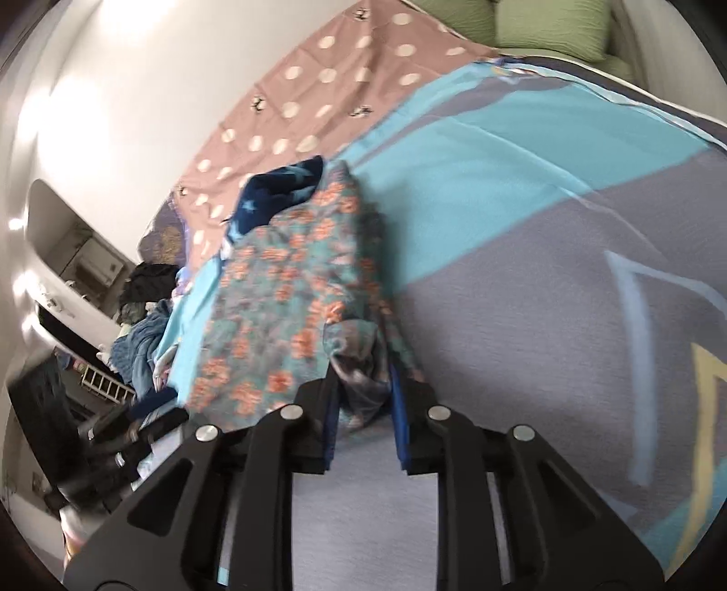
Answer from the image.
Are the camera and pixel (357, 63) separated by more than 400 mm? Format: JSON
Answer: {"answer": true}
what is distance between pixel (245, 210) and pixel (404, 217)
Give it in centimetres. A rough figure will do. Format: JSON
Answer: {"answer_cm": 34}
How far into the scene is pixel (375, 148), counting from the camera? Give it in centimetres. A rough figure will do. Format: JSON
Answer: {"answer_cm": 40}
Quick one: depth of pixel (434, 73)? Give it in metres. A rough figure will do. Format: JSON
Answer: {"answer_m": 0.65}
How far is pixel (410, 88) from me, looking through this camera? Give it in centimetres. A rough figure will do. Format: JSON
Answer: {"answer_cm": 67}
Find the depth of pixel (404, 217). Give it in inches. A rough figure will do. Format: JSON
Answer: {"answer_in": 8}
